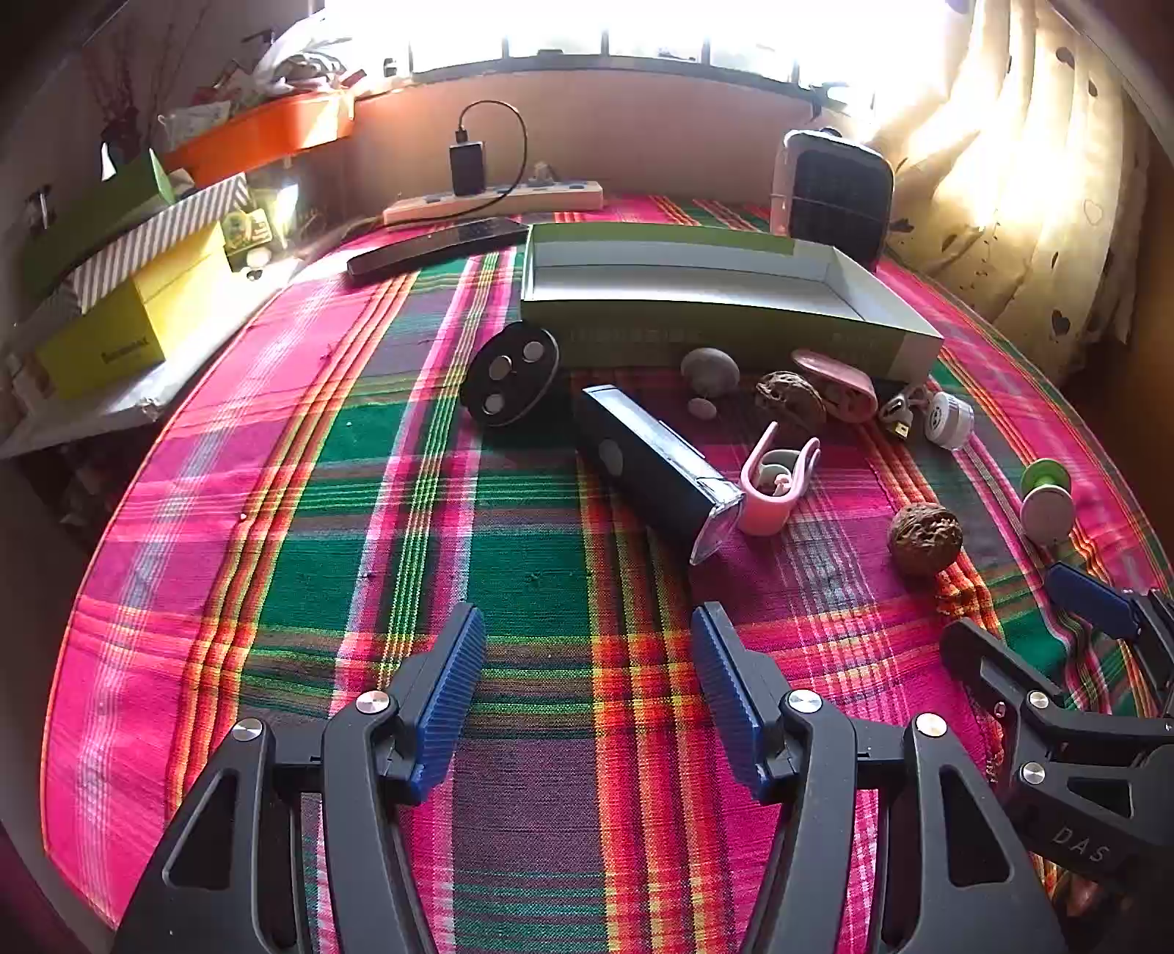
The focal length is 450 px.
**Question:** At a constant speed, which of the black round disc or the remote would the camera reach sooner if heading straight for it?
**Answer:** The black round disc.

**Question:** Suppose one were moved onto the camera's line of sight to the other, both keeping their distances. Which of the remote or the black flashlight would be blocked?
**Answer:** The remote.

**Question:** Would pulling the remote toward the black flashlight mean dragging it to the right in the image?
**Answer:** Yes.

**Question:** After turning the printed photo 180 degrees, which side of the black flashlight is the remote on, left or right?
**Answer:** Right.

**Question:** If the photo is cropped starting at the lower edge, would the black flashlight be removed before the remote?
**Answer:** Yes.

